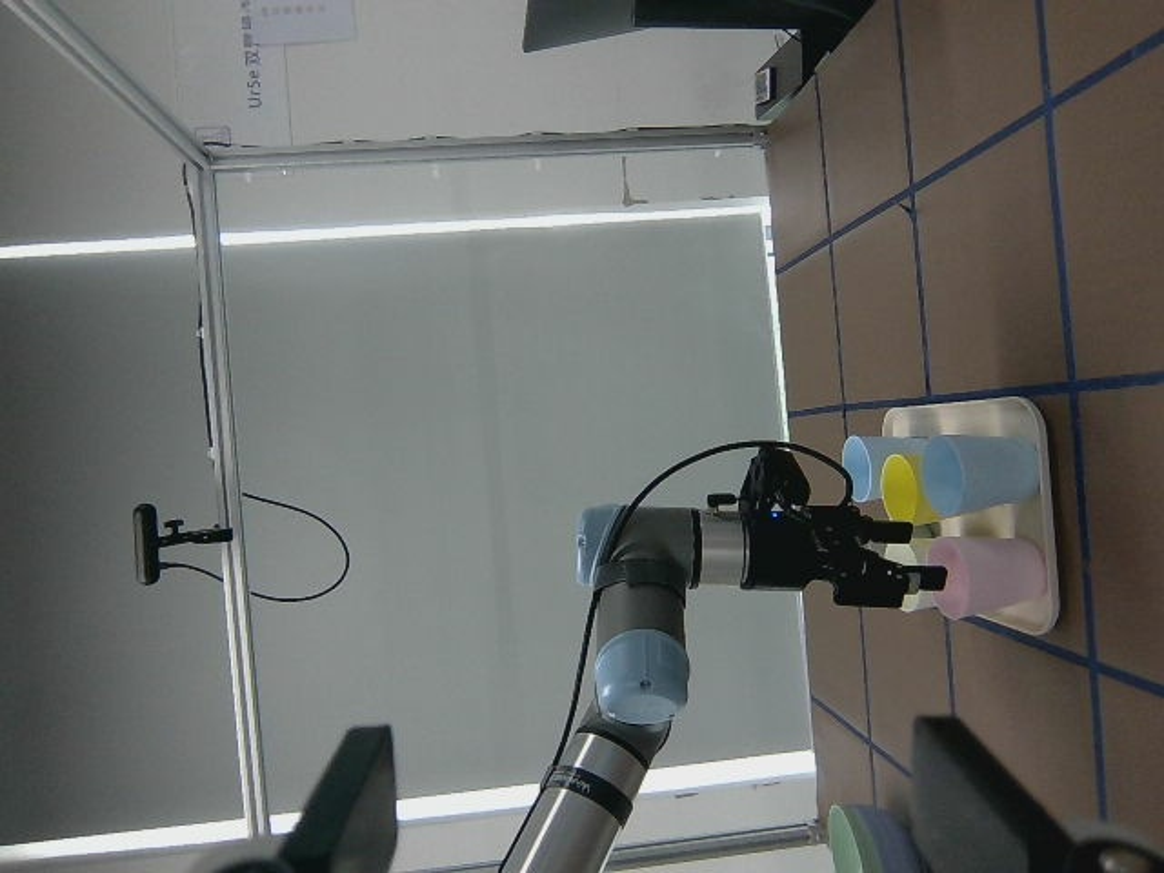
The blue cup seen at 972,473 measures 2.5 in across.
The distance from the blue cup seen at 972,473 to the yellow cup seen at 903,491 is 5.4 in.
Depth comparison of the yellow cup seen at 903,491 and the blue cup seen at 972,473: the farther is the yellow cup.
